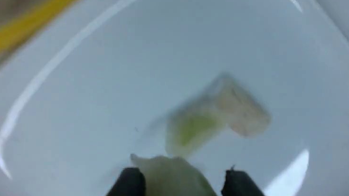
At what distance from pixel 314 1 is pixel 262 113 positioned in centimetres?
8.3

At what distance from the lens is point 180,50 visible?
0.28 meters

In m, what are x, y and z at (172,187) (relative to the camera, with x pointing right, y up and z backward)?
(-0.001, -0.024, -0.117)

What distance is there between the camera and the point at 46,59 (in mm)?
248

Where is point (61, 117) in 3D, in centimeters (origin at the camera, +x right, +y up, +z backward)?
(-6.8, -1.1, -25.8)

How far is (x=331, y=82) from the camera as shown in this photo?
308 millimetres

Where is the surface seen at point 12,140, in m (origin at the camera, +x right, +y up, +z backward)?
(-0.093, -0.025, -0.249)

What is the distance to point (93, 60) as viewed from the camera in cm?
26.0

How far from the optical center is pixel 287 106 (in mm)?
300

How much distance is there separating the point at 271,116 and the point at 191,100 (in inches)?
2.32

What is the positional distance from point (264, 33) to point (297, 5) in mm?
28

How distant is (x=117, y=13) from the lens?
262 millimetres

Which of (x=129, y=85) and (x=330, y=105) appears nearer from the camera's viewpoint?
(x=129, y=85)

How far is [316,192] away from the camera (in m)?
0.31

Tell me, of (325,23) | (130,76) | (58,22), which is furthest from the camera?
(325,23)

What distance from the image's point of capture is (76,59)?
0.26 m

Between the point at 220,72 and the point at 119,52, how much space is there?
0.224ft

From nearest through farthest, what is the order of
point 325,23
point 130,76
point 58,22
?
point 58,22, point 130,76, point 325,23

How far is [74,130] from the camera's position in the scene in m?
0.26

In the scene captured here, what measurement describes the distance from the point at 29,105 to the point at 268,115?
0.507 ft

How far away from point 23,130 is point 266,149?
16.0 centimetres
